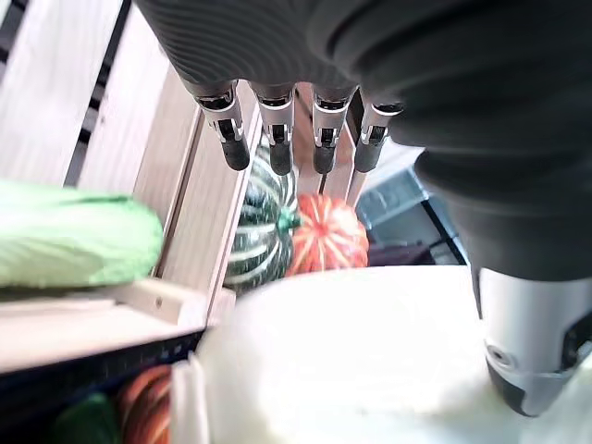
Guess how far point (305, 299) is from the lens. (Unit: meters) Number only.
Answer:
0.133
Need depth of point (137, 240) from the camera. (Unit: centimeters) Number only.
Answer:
24.7
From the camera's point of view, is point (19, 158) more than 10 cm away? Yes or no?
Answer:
Yes.
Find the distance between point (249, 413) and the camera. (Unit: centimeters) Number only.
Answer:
10.2
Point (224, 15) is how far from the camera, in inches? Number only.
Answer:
2.4
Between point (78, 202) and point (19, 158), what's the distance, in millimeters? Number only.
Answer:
82
